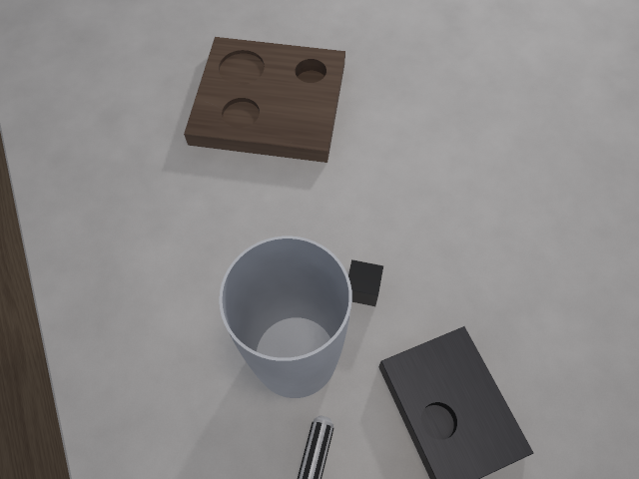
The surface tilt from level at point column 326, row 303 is 87°.
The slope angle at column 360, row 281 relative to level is 0°.
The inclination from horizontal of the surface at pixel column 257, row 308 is 87°.
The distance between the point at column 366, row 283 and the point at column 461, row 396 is 0.099m.
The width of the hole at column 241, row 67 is 0.041m.
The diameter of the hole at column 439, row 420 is 0.024m.
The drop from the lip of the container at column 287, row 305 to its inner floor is 0.121m.
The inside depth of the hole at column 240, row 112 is 0.005m.
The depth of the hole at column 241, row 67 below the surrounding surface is 0.004m.
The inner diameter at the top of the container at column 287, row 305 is 0.066m.
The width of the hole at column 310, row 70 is 0.028m.
